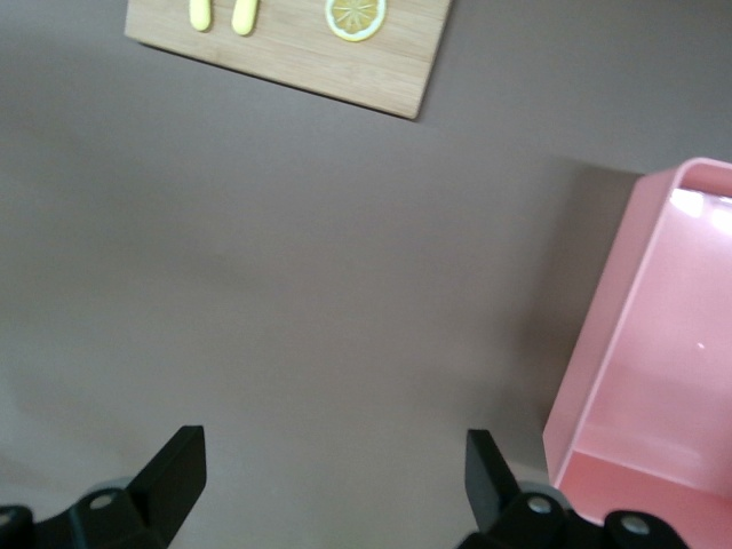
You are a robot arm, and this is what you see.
Compute the distance along the gripper's forward axis from the finger tips to the wooden board at x=380, y=73. [cm] Answer in JSON.
=> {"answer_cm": 30.5}
How close are the fingertips to the pink bin at x=638, y=429, distance-wise? [cm] Answer in JSON.
=> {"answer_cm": 44.0}
Does the wooden board at x=380, y=73 lie on the left-hand or right-hand side of the gripper? Answer in JSON.
=> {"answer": "right"}
